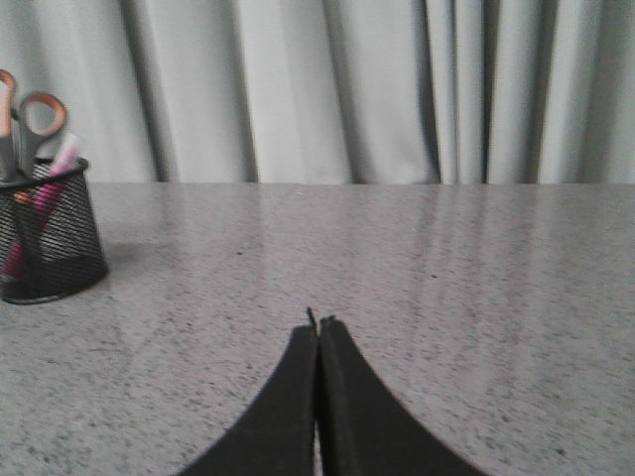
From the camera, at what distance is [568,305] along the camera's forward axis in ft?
1.07

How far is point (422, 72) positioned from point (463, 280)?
13.45 inches

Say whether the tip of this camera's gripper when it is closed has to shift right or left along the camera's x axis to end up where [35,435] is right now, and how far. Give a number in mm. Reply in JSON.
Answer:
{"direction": "left", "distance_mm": 144}

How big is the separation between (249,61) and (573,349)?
0.51m

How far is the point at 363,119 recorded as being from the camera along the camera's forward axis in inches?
25.73

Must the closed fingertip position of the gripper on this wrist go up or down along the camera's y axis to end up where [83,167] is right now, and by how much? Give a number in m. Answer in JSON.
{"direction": "up", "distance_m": 0.079}

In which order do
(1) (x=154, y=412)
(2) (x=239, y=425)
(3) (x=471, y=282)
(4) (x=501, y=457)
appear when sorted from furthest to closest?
(3) (x=471, y=282)
(1) (x=154, y=412)
(4) (x=501, y=457)
(2) (x=239, y=425)

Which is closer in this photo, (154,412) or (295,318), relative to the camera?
(154,412)

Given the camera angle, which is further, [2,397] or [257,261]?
[257,261]

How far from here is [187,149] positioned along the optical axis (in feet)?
2.25

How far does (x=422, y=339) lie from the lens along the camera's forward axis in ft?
0.98

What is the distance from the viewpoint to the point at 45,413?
261 mm

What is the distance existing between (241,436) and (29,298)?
0.37 m

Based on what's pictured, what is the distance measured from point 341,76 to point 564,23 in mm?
258

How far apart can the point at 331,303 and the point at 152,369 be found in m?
0.12

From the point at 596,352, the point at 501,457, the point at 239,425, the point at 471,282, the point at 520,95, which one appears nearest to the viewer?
the point at 239,425

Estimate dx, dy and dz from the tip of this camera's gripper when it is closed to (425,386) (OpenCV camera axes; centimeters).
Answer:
(5.5, 5.3, 14.4)

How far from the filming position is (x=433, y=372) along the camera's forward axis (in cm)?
27.1

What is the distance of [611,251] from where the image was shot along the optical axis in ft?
1.31

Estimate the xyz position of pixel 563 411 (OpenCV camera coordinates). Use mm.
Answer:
(117, 89, 238)

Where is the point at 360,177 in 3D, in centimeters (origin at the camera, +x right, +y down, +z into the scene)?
(5.6, -7.1, 68.1)

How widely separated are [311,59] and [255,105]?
98 mm

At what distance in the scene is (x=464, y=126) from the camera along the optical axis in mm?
603

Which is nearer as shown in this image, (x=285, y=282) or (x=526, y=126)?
(x=285, y=282)

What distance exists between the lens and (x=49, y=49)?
0.72 m

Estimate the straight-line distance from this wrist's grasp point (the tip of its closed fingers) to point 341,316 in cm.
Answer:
21.6

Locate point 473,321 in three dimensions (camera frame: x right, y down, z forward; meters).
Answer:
(0.099, 0.061, 0.315)
